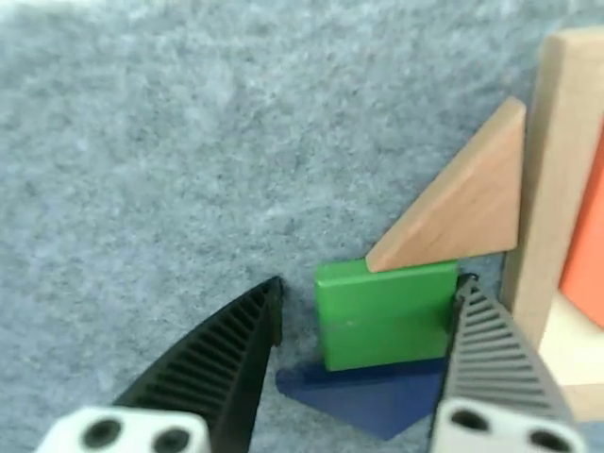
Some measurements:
Checking point (x=598, y=106) against the dark-blue triangle seen at (x=383, y=396), the farther from the camera turns out to be the dark-blue triangle seen at (x=383, y=396).
Straight-line distance, the green square seen at (x=385, y=312) to the dark-blue triangle seen at (x=383, y=396): 3 cm.
The range from the camera to the green square seen at (x=385, y=312) is 11 cm.
From where the picture was taken, the plain wooden triangle seen at (x=463, y=213) is about 9 cm away.
From point (x=108, y=337) to the plain wooden triangle seen at (x=463, y=213) it is 10 cm.
